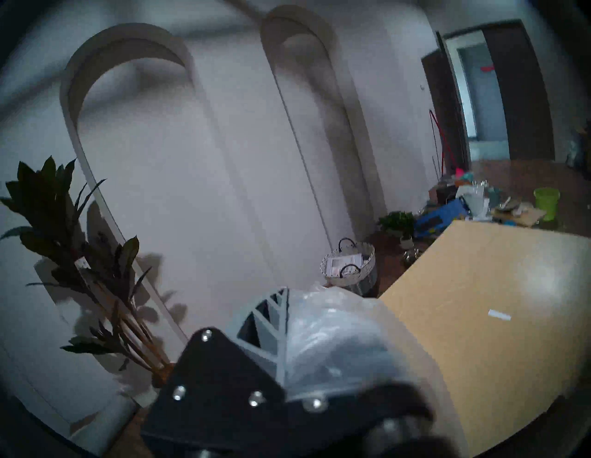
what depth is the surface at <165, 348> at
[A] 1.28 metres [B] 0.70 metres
A
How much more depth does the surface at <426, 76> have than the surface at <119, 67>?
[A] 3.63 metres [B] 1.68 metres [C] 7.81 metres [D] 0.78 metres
B
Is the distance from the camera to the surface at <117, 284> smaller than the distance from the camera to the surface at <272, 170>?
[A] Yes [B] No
A
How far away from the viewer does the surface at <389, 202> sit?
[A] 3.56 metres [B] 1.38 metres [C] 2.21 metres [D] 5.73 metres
C
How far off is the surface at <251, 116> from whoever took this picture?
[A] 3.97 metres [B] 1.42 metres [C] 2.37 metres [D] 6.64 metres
B
